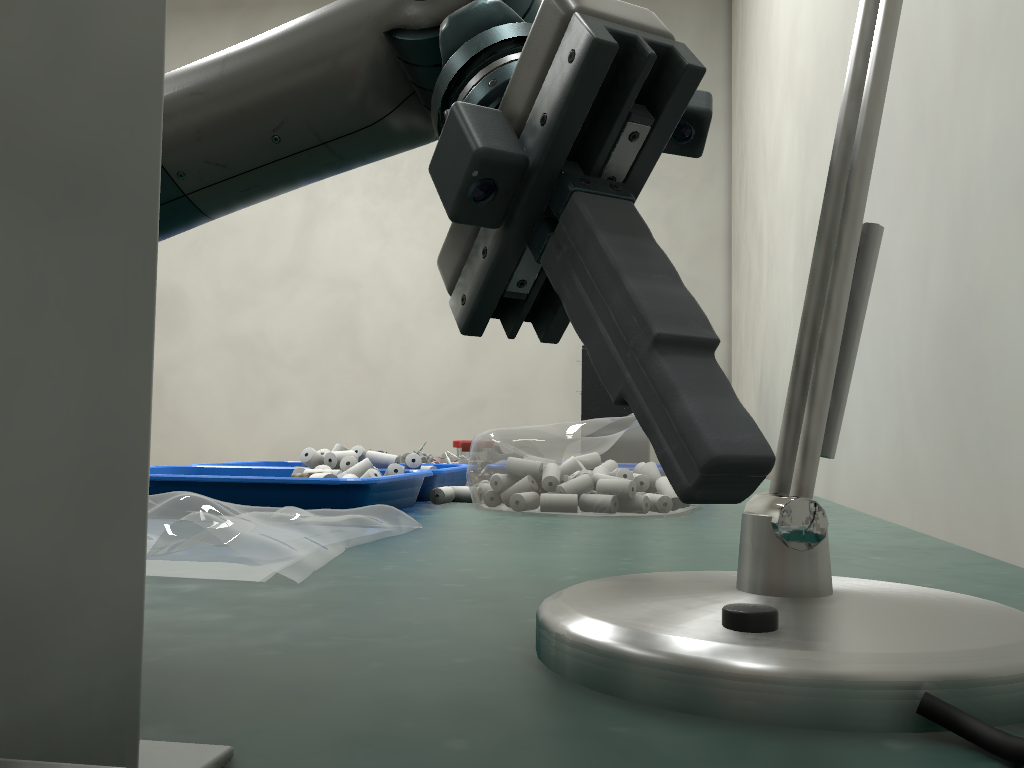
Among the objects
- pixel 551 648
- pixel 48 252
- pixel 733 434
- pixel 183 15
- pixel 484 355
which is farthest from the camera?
pixel 183 15

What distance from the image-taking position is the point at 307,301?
3772 mm

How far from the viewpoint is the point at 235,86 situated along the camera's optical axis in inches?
16.92

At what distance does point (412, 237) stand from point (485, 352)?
548 millimetres

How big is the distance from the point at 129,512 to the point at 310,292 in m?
3.682

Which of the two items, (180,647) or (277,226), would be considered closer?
(180,647)

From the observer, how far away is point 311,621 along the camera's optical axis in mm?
367

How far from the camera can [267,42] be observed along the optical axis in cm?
43.2

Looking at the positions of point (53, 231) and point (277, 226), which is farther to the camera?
point (277, 226)

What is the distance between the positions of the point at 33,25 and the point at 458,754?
0.170m

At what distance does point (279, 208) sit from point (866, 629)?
3.779 m

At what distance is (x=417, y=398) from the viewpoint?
3677 millimetres

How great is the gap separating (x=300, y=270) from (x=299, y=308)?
0.154 meters

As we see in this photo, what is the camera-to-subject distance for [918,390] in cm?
97.6

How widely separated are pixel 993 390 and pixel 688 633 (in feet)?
1.972

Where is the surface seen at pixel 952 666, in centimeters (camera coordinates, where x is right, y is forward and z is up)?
(11.4, 24.3, -7.3)

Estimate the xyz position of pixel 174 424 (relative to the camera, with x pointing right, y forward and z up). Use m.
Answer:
(-1.377, 3.828, -0.165)

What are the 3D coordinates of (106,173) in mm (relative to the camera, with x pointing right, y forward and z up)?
(-77, 177, 40)

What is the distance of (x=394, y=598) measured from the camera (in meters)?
0.422

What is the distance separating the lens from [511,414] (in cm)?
361.6

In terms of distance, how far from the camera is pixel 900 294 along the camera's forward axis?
105.1cm

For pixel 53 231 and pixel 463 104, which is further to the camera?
pixel 463 104

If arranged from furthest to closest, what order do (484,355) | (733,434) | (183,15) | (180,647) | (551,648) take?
(183,15), (484,355), (180,647), (551,648), (733,434)
